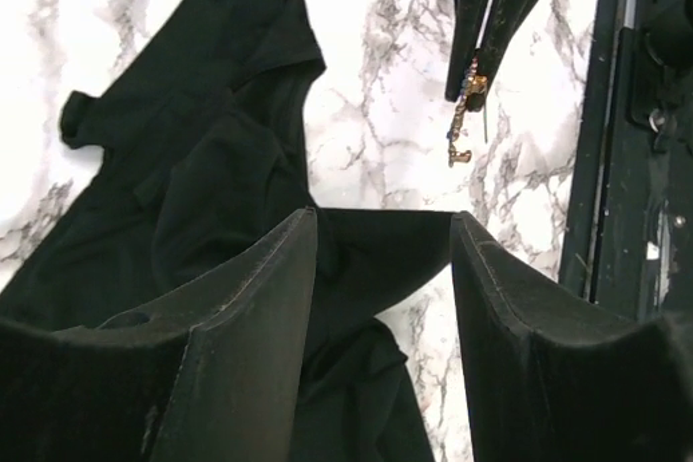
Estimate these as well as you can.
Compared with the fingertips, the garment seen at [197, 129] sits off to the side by 12.8 cm to the left.
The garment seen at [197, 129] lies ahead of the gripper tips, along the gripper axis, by 14.9 cm.
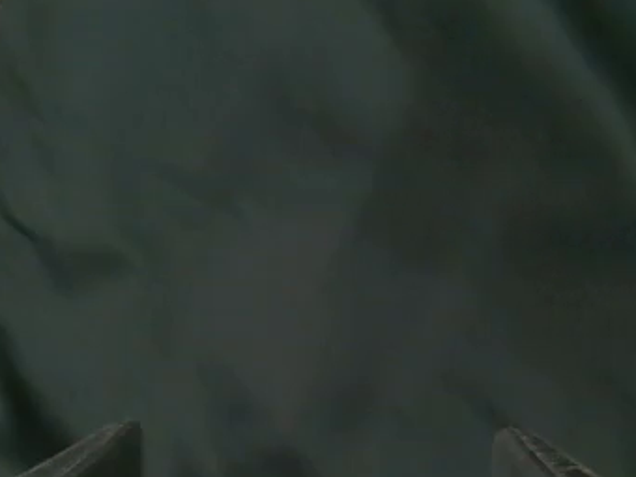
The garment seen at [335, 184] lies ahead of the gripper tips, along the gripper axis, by 12.4 cm.
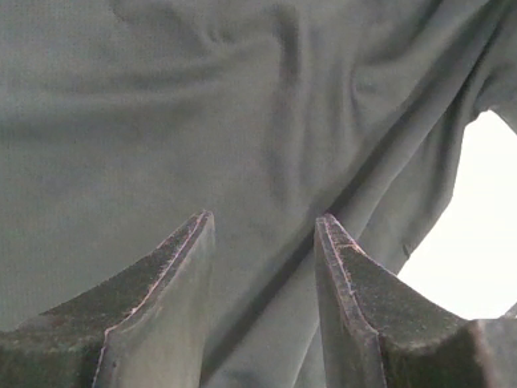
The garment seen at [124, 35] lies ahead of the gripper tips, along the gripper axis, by 8.8 cm.
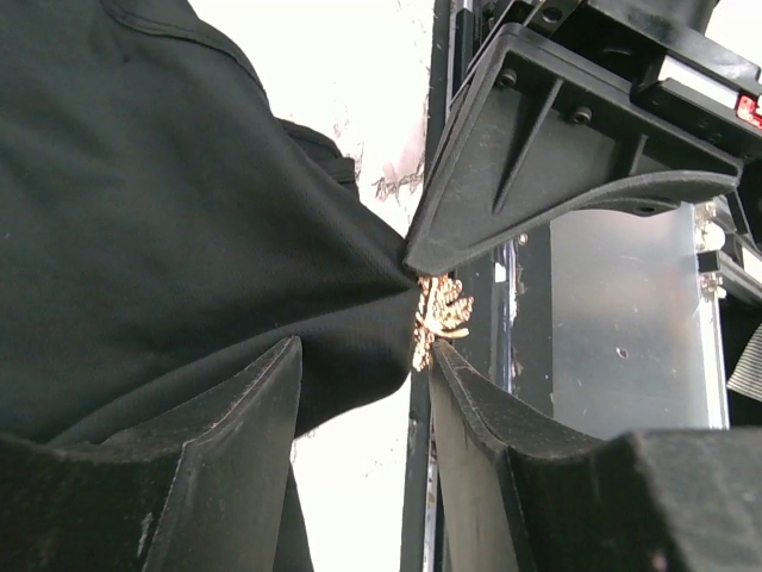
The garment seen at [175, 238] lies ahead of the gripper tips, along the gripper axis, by 7.8 cm.
